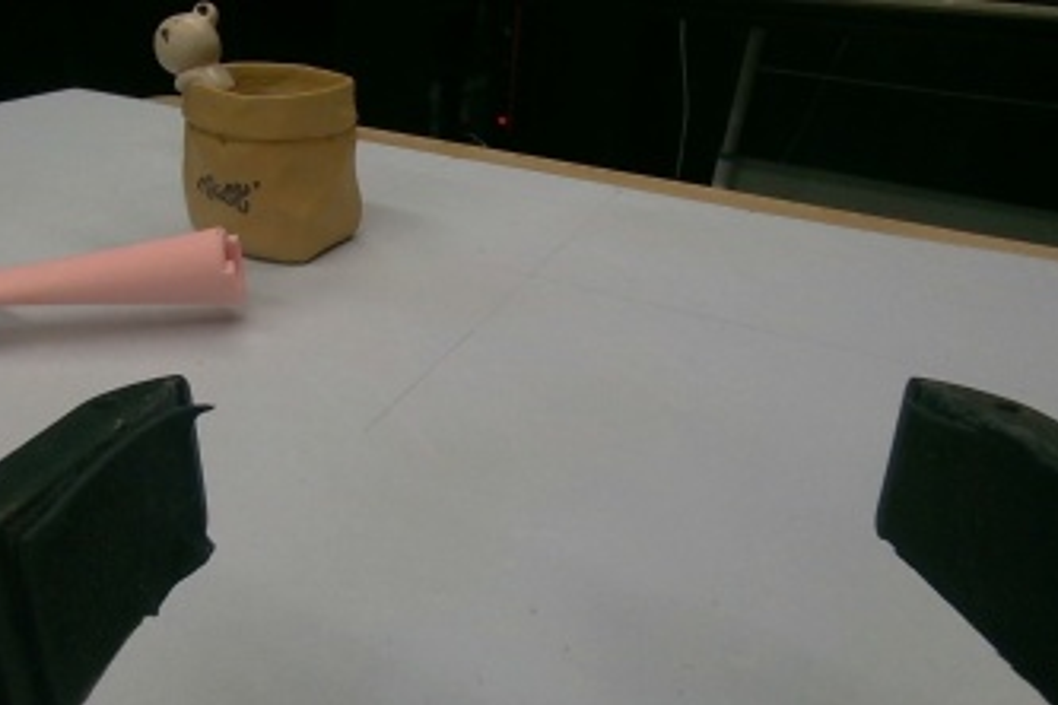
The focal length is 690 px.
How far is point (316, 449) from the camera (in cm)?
21.4
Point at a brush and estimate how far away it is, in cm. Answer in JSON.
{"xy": [81, 277], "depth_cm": 25.4}
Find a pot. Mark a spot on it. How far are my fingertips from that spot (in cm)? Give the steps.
Where the fingertips would meet: pixel (536, 420), depth ≈ 11.2 cm
Pot: pixel (271, 163), depth ≈ 29.9 cm
Forward = object depth − fingertip depth = 29.9 − 11.2 = 18.7 cm
Right of the fingertips ≈ -10.0 cm
Down from the fingertips ≈ -10.1 cm
Total distance = √(forward² + right² + down²) = √(18.7² + (-10.0)² + (-10.1)²) = 23.5 cm
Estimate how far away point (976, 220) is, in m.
1.411
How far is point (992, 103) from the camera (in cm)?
135.8
